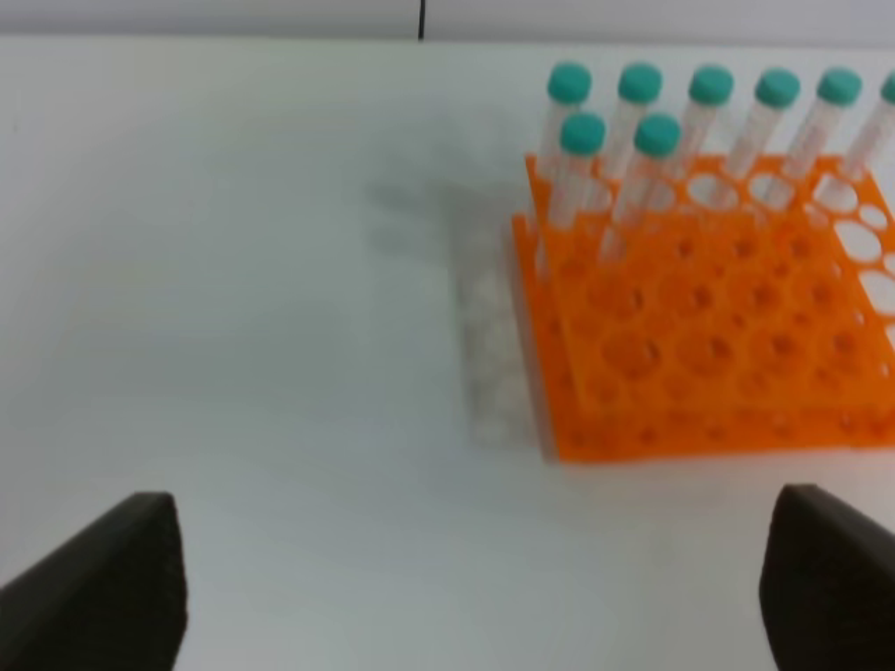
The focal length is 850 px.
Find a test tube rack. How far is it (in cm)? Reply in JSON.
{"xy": [734, 336], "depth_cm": 42.1}
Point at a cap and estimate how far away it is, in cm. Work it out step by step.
Position in the image: (641, 80)
Endpoints: (634, 103), (646, 64)
Span in the image = sqrt((646 - 634)^2 + (103 - 64)^2) = 41 px
Physical span: about 2.0 cm
Distance from the camera = focal length * physical span / span in the image = 850 * 2.0 / 41 = 41.5 cm
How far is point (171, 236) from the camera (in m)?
0.480
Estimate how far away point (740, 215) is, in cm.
46.9
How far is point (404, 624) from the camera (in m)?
0.370
